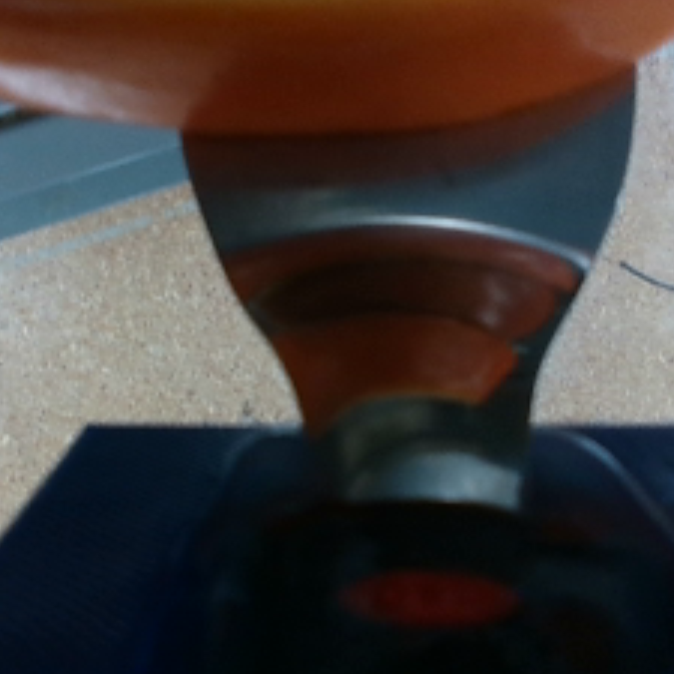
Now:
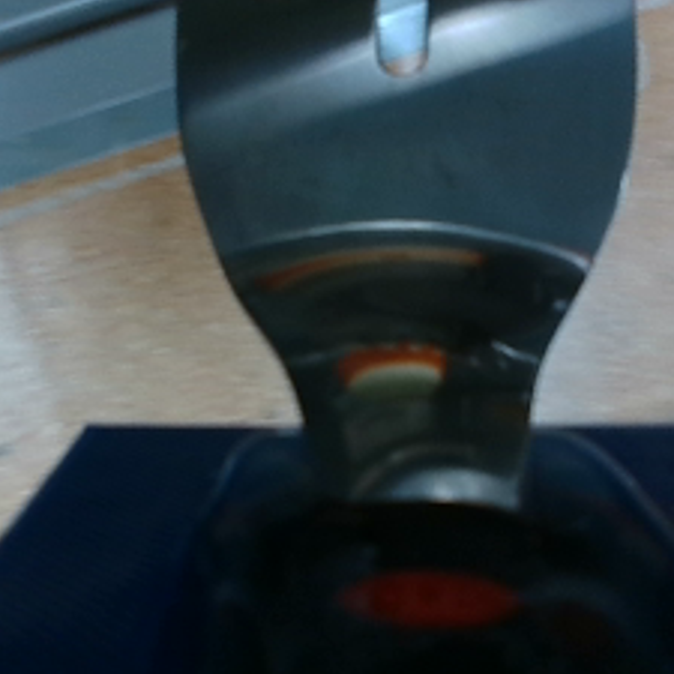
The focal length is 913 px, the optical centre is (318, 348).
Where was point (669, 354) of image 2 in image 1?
[568, 375]
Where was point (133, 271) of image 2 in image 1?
[78, 299]
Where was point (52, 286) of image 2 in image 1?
[3, 312]
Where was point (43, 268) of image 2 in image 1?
out of view
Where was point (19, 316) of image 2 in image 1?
out of view
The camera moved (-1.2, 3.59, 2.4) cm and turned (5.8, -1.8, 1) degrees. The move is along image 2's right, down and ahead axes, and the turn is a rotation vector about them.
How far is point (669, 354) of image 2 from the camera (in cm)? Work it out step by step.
Same point in image 1: (568, 375)
Lens distortion: small
With the camera's turn undone = (568, 375) rotated by (-5.8, 1.8, -1) degrees = (603, 464)
Disparity in y = 464 − 354 = 110 px
Pixels from centre = 464 − 348 = 116 px
Depth = (focal length × move down − pixels from centre × move ahead) ÷ disparity = (913 × 3.59 − 116 × 2.4) ÷ 110 = (3277.67 − 278.4) ÷ 110 = 2999.27 ÷ 110 = 27.3 cm
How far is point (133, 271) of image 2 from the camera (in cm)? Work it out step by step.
Same point in image 1: (78, 299)
Lens distortion: small
With the camera's turn undone = (78, 299) rotated by (-5.8, 1.8, -1) degrees = (108, 395)
Disparity in y = 395 − 271 = 124 px
Pixels from centre = 395 − 348 = 47 px
Depth = (focal length × move down − pixels from centre × move ahead) ÷ disparity = (913 × 3.59 − 47 × 2.4) ÷ 124 = (3277.67 − 112.8) ÷ 124 = 3164.87 ÷ 124 = 25.5 cm
